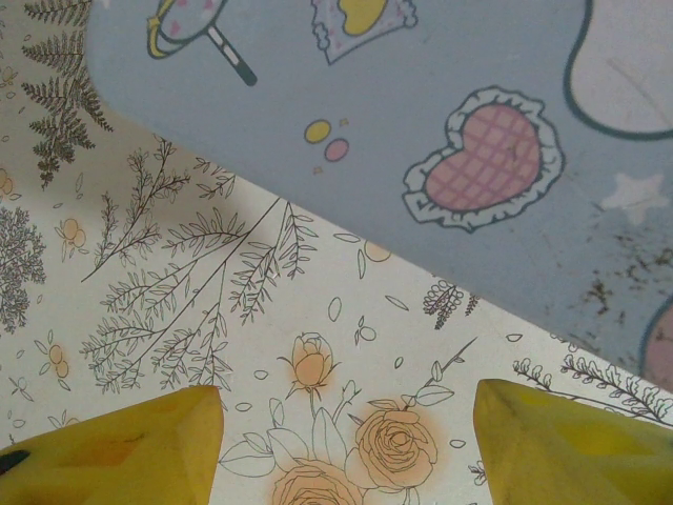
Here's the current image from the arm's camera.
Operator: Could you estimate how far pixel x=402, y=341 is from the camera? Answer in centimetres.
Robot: 13.2 centimetres
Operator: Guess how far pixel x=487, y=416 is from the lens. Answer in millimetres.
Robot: 88 millimetres
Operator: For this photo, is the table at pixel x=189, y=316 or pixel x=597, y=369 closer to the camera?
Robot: pixel x=597, y=369
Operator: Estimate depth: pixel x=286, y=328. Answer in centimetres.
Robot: 14.8 centimetres
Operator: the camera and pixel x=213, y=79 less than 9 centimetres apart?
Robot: yes
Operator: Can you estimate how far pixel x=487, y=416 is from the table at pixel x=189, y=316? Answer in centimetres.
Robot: 12.0 centimetres
